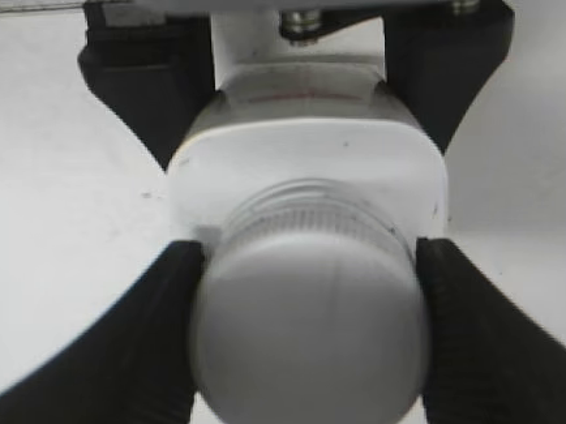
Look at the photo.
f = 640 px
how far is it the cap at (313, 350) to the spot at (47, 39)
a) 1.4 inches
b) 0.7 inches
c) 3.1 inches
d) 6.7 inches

d)

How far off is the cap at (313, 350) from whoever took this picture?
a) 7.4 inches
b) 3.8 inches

b)

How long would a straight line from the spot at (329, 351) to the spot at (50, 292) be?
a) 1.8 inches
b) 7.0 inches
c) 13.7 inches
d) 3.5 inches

b)

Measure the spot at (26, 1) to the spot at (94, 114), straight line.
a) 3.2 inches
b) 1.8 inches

a)

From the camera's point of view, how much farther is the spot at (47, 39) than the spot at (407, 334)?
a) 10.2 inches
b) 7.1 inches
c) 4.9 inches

c)

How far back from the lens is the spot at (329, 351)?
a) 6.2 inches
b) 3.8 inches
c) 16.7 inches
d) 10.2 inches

b)

